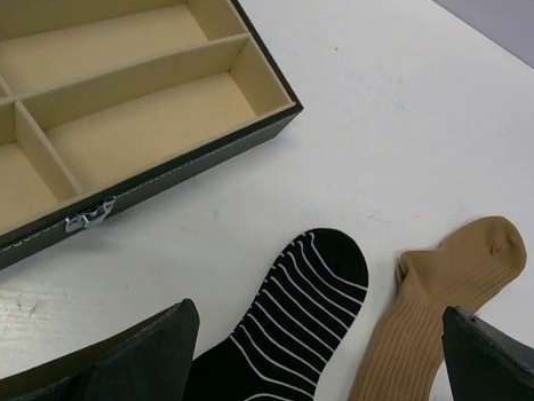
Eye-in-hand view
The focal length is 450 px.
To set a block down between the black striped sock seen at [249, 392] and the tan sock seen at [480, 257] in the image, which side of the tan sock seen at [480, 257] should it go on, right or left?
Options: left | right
left
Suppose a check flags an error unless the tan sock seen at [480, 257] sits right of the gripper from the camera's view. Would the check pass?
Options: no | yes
yes
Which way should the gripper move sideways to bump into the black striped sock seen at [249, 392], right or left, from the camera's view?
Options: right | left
left
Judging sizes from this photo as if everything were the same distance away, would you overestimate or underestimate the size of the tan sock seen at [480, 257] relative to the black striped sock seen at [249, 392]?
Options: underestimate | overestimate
underestimate
